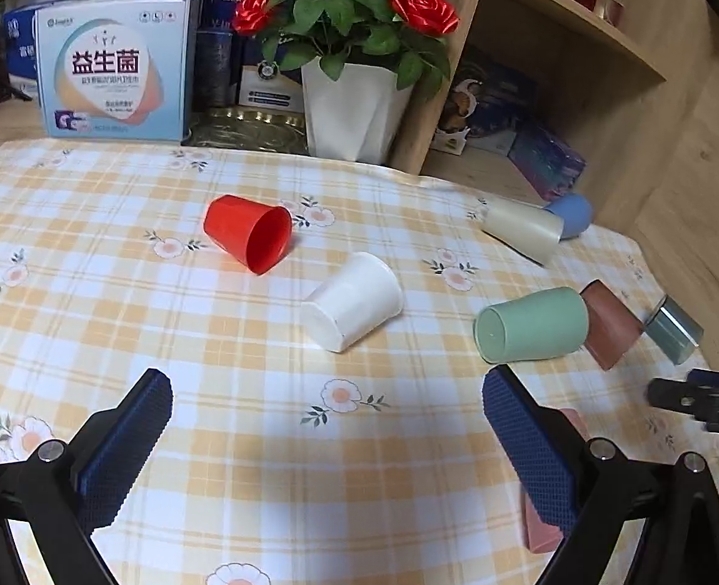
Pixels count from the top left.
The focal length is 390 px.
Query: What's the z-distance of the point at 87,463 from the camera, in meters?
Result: 0.060
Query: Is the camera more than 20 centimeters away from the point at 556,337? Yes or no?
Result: yes
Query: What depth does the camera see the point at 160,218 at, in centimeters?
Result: 36.5
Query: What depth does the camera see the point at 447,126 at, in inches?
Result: 27.5
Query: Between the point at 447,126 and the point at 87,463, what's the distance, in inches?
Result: 30.4
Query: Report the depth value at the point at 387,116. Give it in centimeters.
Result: 48.3
